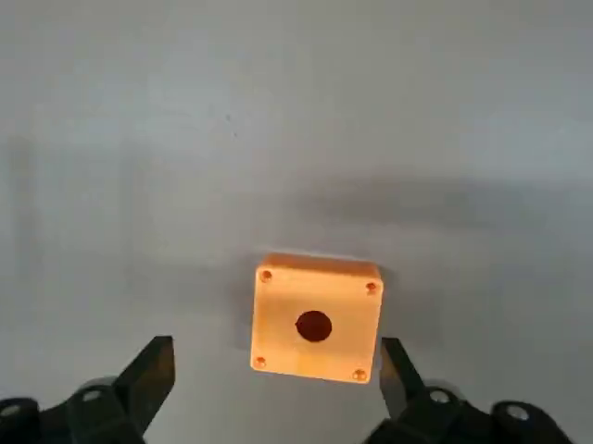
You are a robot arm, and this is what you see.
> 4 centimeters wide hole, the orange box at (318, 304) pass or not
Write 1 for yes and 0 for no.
0
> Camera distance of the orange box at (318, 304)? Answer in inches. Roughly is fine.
9 inches.
